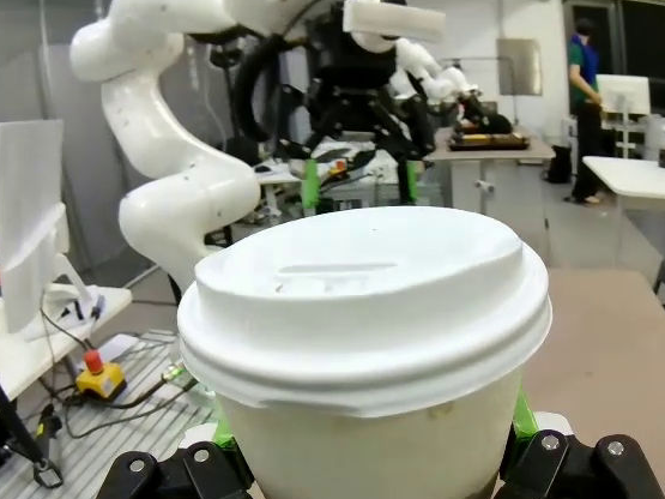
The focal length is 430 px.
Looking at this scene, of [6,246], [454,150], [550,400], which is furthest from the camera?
[454,150]

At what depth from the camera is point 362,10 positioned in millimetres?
278

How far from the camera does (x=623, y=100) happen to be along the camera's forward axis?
12.021 ft

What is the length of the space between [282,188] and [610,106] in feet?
11.82

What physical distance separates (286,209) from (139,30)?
6.000ft

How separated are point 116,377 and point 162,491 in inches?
33.01

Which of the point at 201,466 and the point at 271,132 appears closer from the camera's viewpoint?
the point at 201,466

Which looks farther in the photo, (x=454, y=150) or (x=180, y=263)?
(x=454, y=150)

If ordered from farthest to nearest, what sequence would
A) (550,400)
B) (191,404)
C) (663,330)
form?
(191,404) > (663,330) > (550,400)

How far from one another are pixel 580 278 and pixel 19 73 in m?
3.48

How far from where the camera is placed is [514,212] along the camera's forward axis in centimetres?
364.5

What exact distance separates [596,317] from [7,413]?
0.87 m

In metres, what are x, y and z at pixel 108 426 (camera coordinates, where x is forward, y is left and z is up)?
(0.704, 0.427, -0.328)

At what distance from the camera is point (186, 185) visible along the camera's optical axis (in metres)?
0.66

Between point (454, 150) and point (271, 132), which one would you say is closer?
point (271, 132)

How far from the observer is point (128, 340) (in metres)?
1.00

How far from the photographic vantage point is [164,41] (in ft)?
2.14

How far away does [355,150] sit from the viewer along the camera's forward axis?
108.85 inches

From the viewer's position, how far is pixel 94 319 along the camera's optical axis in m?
0.88

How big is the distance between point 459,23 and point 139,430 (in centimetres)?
624.1

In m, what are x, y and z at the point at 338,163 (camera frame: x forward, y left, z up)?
(2.416, -0.032, 0.478)

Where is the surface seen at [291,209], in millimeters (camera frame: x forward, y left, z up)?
(2419, 226, 223)

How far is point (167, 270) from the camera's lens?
0.68 meters
